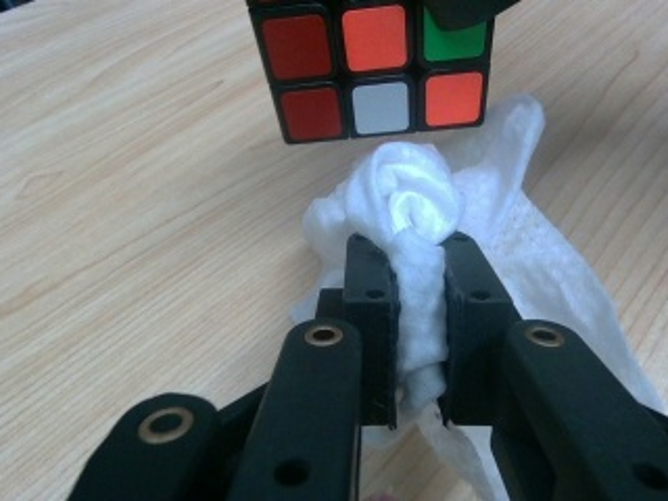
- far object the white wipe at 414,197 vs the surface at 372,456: surface at 372,456
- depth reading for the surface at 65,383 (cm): 15
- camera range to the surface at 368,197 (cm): 10
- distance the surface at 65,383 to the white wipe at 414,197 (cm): 13
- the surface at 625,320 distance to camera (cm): 14
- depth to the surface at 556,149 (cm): 19
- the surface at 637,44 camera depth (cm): 24
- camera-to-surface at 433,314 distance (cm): 8
